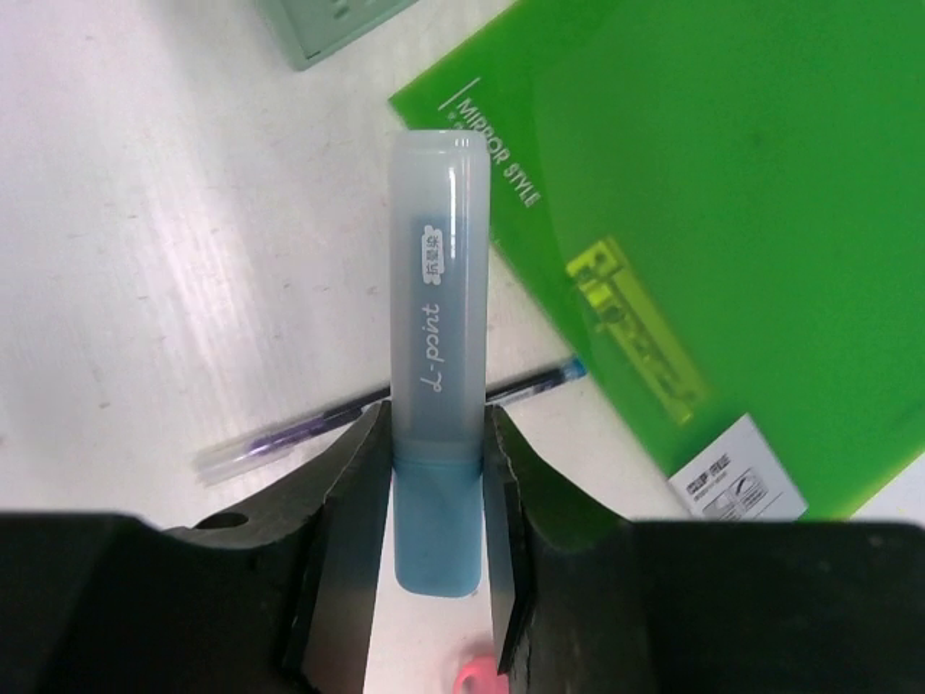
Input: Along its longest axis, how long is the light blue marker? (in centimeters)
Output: 11.1
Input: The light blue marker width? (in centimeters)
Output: 2.2
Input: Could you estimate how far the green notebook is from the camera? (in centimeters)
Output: 26.6
